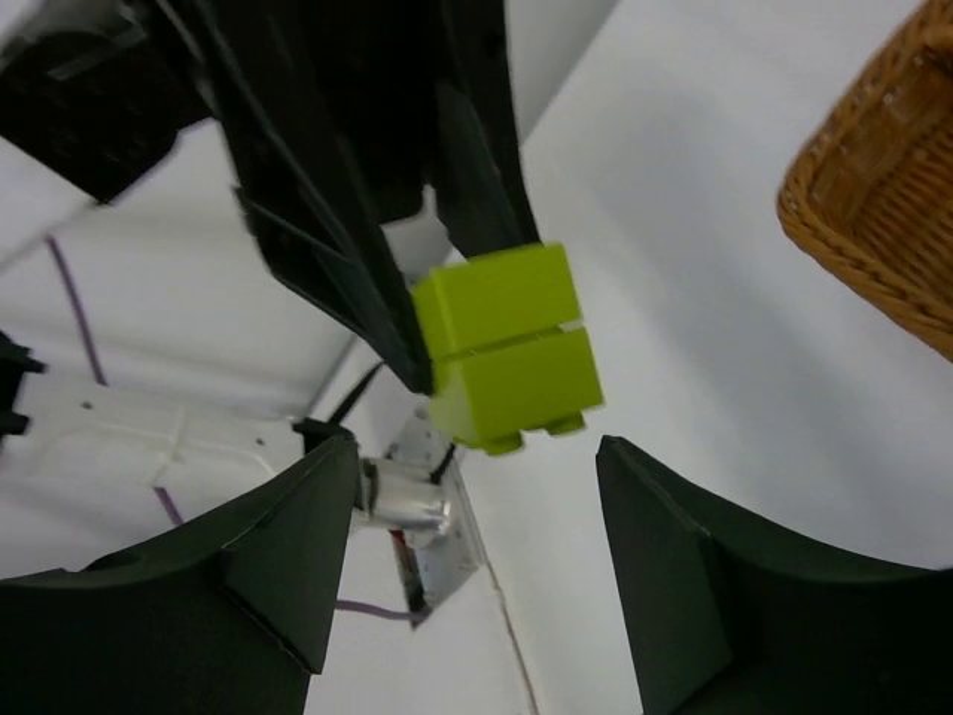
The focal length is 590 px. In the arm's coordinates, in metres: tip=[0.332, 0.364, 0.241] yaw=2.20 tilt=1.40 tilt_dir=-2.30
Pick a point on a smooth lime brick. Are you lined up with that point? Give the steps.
Smooth lime brick: at (504, 297)
Spot straight below the gripper: (866, 540)
Error right in the picture ≈ 0.030 m, ignoring height (the point only appears left of the landing spot because of the viewpoint)
Error up in the picture ≈ 0.024 m
Picture right, in the arm's axes = (cos(yaw), sin(yaw)) = (cos(2.20), sin(2.20)) = (-0.589, 0.808)
Picture up, in the arm's axes = (-sin(yaw), cos(yaw)) = (-0.808, -0.589)
Move = error right · picture right + error up · picture up = 0.030 · (-0.589, 0.808) + 0.024 · (-0.808, -0.589) = (-0.037, 0.010) m
New position = tip + move = (0.332, 0.364) + (-0.037, 0.010) = (0.295, 0.374) m
Length of the move = √((-0.037)² + 0.010²) = 0.038 m
Lined up (within 0.02 m)? 0.038 ≥ 0.02, so no
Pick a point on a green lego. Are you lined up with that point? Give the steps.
Green lego: at (514, 373)
Spot straight below the gripper: (866, 540)
Error right in the picture ≈ 0.024 m, ignoring height (the point only appears left of the landing spot because of the viewpoint)
Error up in the picture ≈ 0.010 m
Picture right, in the arm's axes = (cos(yaw), sin(yaw)) = (cos(2.20), sin(2.20)) = (-0.589, 0.808)
Picture up, in the arm's axes = (-sin(yaw), cos(yaw)) = (-0.808, -0.589)
Move = error right · picture right + error up · picture up = 0.024 · (-0.589, 0.808) + 0.010 · (-0.808, -0.589) = (-0.022, 0.014) m
New position = tip + move = (0.332, 0.364) + (-0.022, 0.014) = (0.310, 0.378) m
Length of the move = √((-0.022)² + 0.014²) = 0.026 m
Lined up (within 0.02 m)? 0.026 ≥ 0.02, so no
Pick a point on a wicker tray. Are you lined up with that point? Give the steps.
Wicker tray: at (865, 200)
Spot straight below the gripper: (866, 540)
Error right in the picture ≈ 0.053 m
Error up in the picture ≈ 0.173 m
Picture right, in the arm's axes = (cos(yaw), sin(yaw)) = (cos(2.20), sin(2.20)) = (-0.589, 0.808)
Picture up, in the arm's axes = (-sin(yaw), cos(yaw)) = (-0.808, -0.589)
Move = error right · picture right + error up · picture up = 0.053 · (-0.589, 0.808) + 0.173 · (-0.808, -0.589) = (-0.171, -0.059) m
New position = tip + move = (0.332, 0.364) + (-0.171, -0.059) = (0.161, 0.305) m
Length of the move = √((-0.171)² + (-0.059)²) = 0.181 m
Lined up (within 0.02 m)? 0.181 ≥ 0.02, so no
